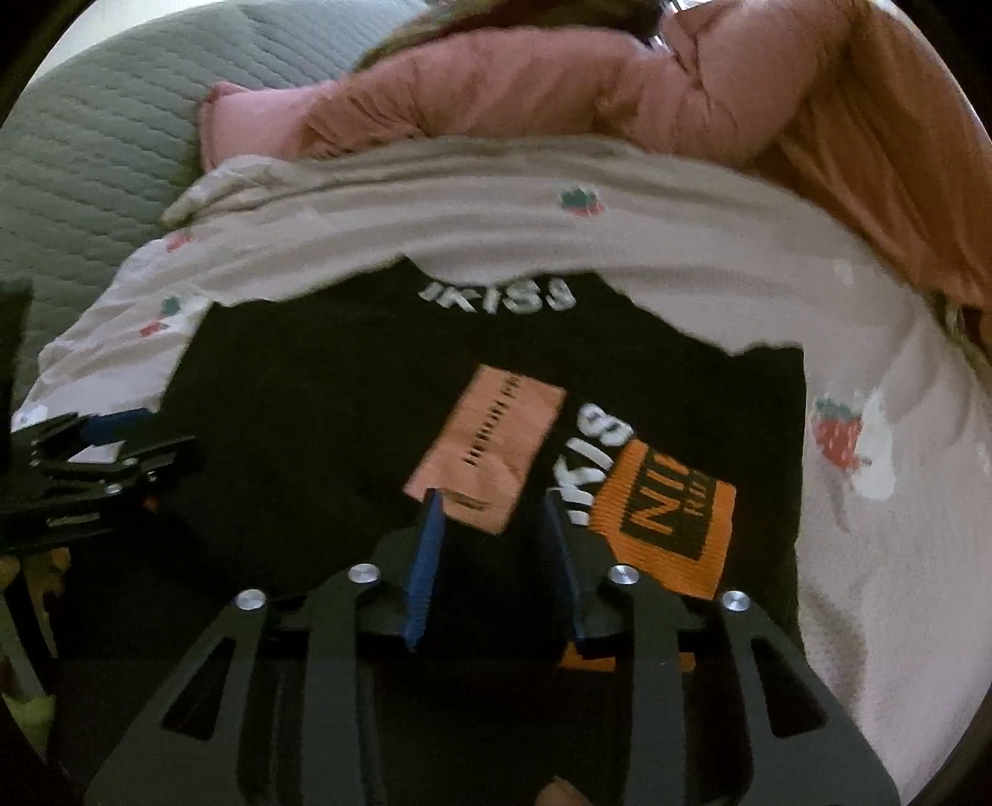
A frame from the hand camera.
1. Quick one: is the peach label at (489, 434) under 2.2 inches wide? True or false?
true
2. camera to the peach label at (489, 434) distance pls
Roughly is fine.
6 inches
